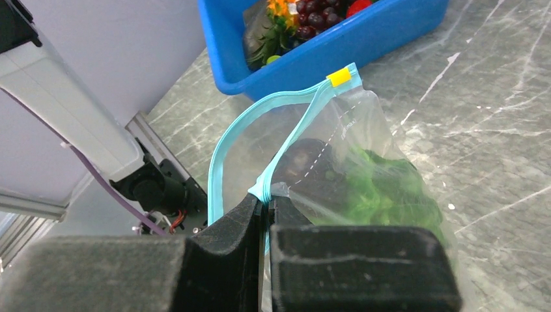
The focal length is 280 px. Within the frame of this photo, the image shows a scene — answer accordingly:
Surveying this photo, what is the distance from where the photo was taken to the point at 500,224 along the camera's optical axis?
1.043 feet

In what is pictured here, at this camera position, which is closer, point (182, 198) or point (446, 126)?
point (446, 126)

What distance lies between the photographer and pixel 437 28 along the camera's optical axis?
1.468ft

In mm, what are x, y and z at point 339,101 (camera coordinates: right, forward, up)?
(42, 185, 36)

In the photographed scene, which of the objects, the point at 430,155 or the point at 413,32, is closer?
the point at 430,155

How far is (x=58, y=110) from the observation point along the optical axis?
30.9cm

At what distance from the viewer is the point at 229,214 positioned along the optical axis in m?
0.097

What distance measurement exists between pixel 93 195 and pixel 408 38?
0.724m

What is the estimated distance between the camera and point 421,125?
400 mm

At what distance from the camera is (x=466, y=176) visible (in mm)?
351

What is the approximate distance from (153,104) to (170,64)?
111 mm

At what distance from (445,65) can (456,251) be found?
0.270 meters

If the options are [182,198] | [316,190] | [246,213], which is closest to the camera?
[246,213]

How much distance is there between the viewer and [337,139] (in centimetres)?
17.4

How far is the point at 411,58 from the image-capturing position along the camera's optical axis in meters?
0.448

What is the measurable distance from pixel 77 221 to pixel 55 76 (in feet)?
1.563

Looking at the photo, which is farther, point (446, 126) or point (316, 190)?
point (446, 126)

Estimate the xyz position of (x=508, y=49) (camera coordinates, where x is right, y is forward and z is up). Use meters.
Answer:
(0.329, 0.388, 0.150)

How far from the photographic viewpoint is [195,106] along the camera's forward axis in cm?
62.8

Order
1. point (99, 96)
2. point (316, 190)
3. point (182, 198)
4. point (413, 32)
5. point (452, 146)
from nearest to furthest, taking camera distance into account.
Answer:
1. point (316, 190)
2. point (452, 146)
3. point (413, 32)
4. point (182, 198)
5. point (99, 96)

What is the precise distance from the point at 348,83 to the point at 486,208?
0.890ft

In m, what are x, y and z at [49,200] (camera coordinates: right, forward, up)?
(-0.537, 0.675, -0.107)

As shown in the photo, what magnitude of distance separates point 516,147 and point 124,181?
517mm
